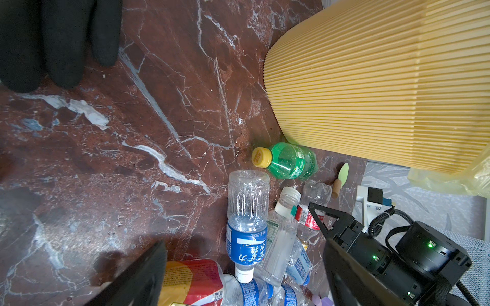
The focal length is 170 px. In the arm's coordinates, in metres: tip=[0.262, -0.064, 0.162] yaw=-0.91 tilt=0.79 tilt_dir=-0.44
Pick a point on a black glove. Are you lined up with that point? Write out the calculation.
Black glove: at (46, 29)
Where the gripper would land if lowered vertically: (155, 183)
Gap right in the image ≈ -0.071 m
Gap up in the image ≈ 0.131 m
Image right, in the arm's axes = (cos(yaw), sin(yaw)) = (cos(-0.91), sin(-0.91)) = (0.614, -0.790)
Image up, in the arm's axes = (-sin(yaw), cos(yaw)) = (0.790, 0.614)
Move = gap right × image right + gap up × image up = -0.071 × (0.614, -0.790) + 0.131 × (0.790, 0.614) = (0.060, 0.137) m
New position = tip + move = (0.262, -0.064) + (0.060, 0.137) = (0.322, 0.073) m
Length of the move = √(0.060² + 0.137²) = 0.150 m
Lined up (within 0.02 m)? 0.150 ≥ 0.02, so no
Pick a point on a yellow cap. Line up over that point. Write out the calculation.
Yellow cap: at (261, 154)
Where the gripper would land if lowered vertically: (155, 183)
Gap right in the image ≈ 0.141 m
Gap up in the image ≈ 0.023 m
Image right, in the arm's axes = (cos(yaw), sin(yaw)) = (cos(-0.91), sin(-0.91)) = (0.614, -0.790)
Image up, in the arm's axes = (-sin(yaw), cos(yaw)) = (0.790, 0.614)
Move = gap right × image right + gap up × image up = 0.141 × (0.614, -0.790) + 0.023 × (0.790, 0.614) = (0.105, -0.097) m
New position = tip + move = (0.262, -0.064) + (0.105, -0.097) = (0.367, -0.161) m
Length of the move = √(0.105² + (-0.097)²) = 0.143 m
Lined up to begin with (within 0.02 m)? 0.143 ≥ 0.02, so no
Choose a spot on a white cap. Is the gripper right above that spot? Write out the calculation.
White cap: at (244, 276)
Where the gripper would land if lowered vertically: (155, 183)
Gap right in the image ≈ 0.105 m
Gap up in the image ≈ -0.152 m
Image right, in the arm's axes = (cos(yaw), sin(yaw)) = (cos(-0.91), sin(-0.91)) = (0.614, -0.790)
Image up, in the arm's axes = (-sin(yaw), cos(yaw)) = (0.790, 0.614)
Move = gap right × image right + gap up × image up = 0.105 × (0.614, -0.790) + (-0.152) × (0.790, 0.614) = (-0.056, -0.176) m
New position = tip + move = (0.262, -0.064) + (-0.056, -0.176) = (0.206, -0.240) m
Length of the move = √((-0.056)² + (-0.176)²) = 0.185 m
Lined up (within 0.02 m)? 0.185 ≥ 0.02, so no
